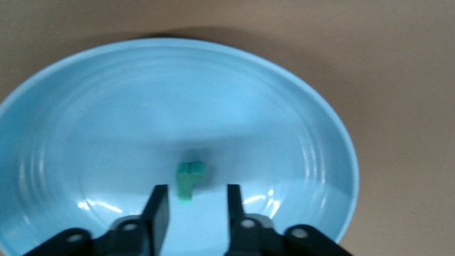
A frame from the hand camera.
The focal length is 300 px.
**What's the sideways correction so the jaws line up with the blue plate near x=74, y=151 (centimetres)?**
6.8 cm left.

